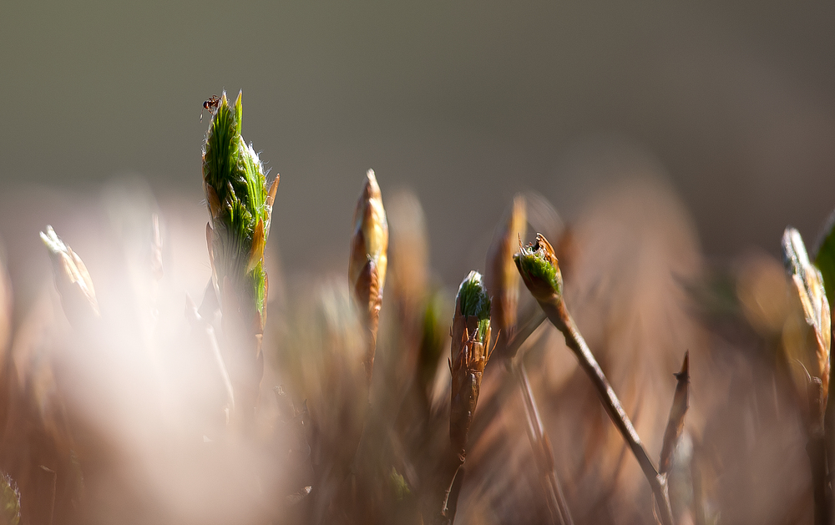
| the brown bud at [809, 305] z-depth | 87 mm |
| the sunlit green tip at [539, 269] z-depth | 82 mm |
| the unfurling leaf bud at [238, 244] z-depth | 90 mm |
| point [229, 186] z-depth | 88 mm |
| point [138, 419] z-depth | 97 mm |
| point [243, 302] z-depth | 90 mm |
